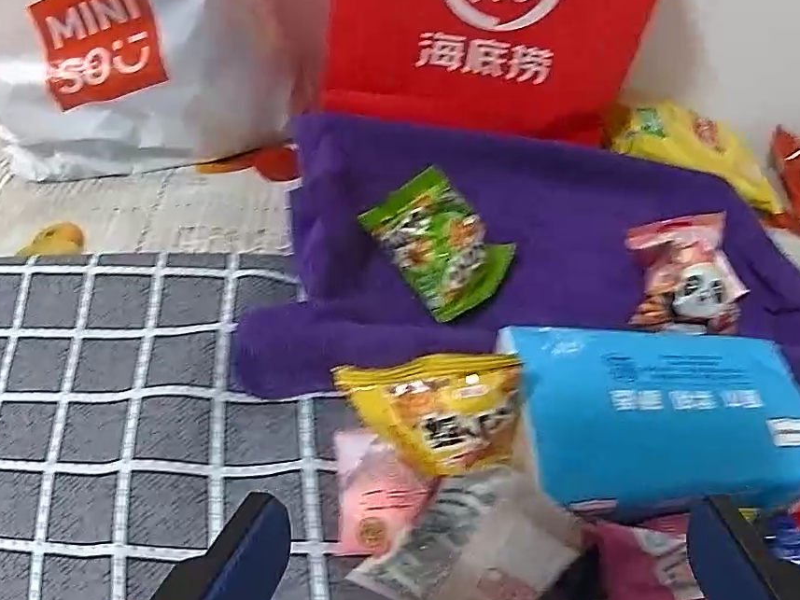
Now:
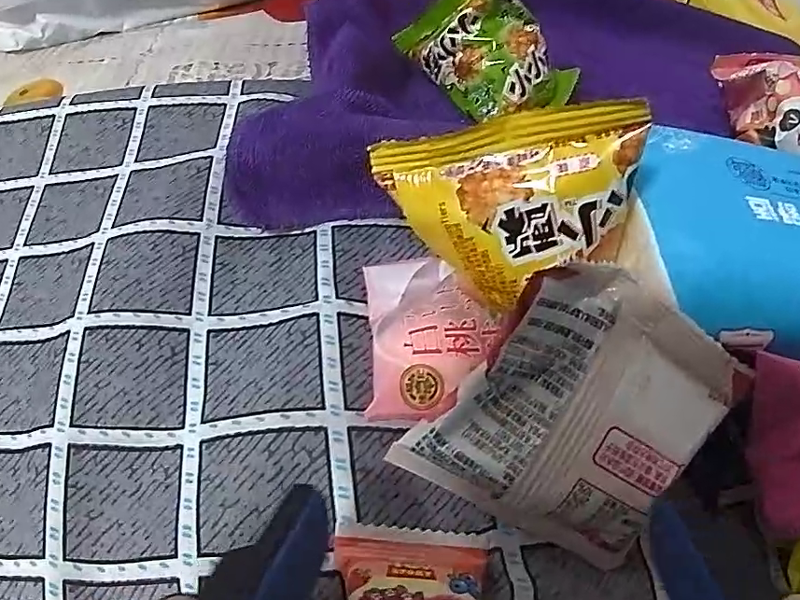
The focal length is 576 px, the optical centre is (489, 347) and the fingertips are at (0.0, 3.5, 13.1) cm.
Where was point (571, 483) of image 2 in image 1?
out of view
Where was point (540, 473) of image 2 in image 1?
[446, 593]
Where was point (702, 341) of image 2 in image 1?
[556, 512]
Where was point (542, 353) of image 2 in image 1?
[447, 519]
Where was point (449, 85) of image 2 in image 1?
[403, 267]
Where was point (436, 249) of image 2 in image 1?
[382, 435]
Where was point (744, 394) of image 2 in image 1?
[592, 543]
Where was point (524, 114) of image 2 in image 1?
[450, 327]
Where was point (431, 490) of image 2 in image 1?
[379, 598]
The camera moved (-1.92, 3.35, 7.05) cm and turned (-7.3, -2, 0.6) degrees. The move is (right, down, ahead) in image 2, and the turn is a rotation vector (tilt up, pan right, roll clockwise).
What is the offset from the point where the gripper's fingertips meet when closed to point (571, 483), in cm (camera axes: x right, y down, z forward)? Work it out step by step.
Match in image 1: out of view, so can't triangulate
Depth by eye ≈ 12.4 cm
Right of the camera = (x - centre x) · depth / focal length = (571 - 489) · 12.4 / 576 = 1.8 cm
Down from the camera = (y - centre y) · depth / focal length = (483 - 347) · 12.4 / 576 = 2.9 cm
Offset = (right, down, depth) - fingertips = (1.8, 2.9, 12.4) - (0.0, 3.5, 13.1) = (1.8, -0.6, -0.7) cm
Between the fingers? yes
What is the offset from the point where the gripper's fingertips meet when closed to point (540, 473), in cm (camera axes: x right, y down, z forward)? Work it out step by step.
Match in image 1: (446, 593)
Lens distortion: too large to triangulate
Depth by eye ≈ 12.5 cm
Right of the camera = (x - centre x) · depth / focal length = (540 - 489) · 12.5 / 576 = 1.1 cm
Down from the camera = (y - centre y) · depth / focal length = (473 - 347) · 12.5 / 576 = 2.7 cm
Offset = (right, down, depth) - fingertips = (1.1, 2.7, 12.5) - (0.0, 3.5, 13.1) = (1.1, -0.8, -0.6) cm
Between the fingers? yes
